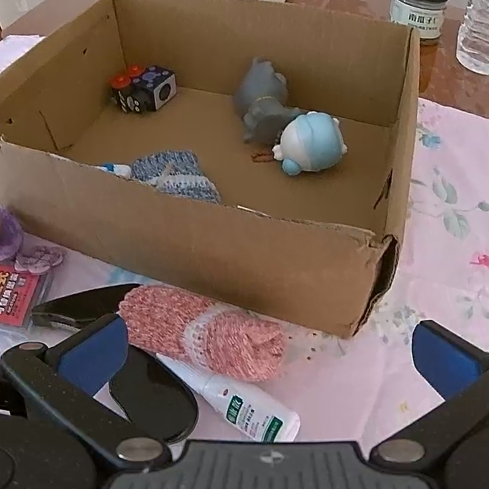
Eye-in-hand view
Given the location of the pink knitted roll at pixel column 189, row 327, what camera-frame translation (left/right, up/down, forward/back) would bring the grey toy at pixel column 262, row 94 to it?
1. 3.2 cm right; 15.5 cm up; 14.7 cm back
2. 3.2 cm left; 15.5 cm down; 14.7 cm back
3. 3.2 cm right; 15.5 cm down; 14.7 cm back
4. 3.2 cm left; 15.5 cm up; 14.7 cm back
2

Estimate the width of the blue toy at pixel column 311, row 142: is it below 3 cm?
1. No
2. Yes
1

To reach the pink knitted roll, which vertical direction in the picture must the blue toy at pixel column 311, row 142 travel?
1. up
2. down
2

